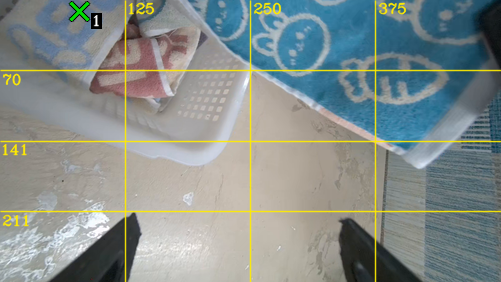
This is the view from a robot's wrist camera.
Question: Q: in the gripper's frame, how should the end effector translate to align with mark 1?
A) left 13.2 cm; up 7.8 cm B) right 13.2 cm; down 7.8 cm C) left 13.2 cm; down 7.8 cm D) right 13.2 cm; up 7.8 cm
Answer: A) left 13.2 cm; up 7.8 cm

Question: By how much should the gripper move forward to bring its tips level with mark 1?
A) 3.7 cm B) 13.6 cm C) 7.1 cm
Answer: B) 13.6 cm

